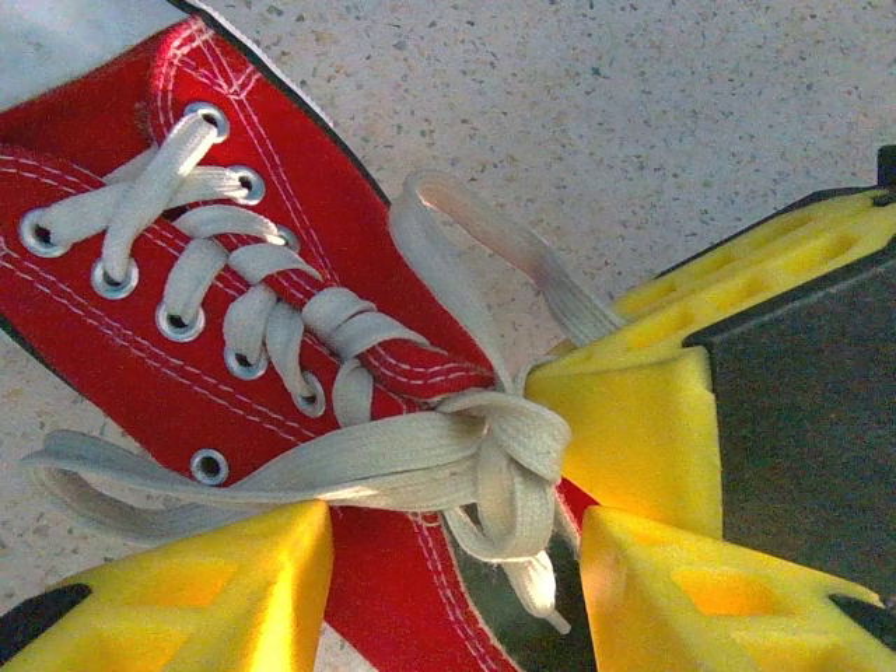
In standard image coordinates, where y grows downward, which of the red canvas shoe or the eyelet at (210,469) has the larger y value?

the eyelet

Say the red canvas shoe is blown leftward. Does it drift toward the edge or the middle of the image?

the edge

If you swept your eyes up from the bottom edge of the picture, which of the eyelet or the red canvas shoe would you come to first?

the eyelet

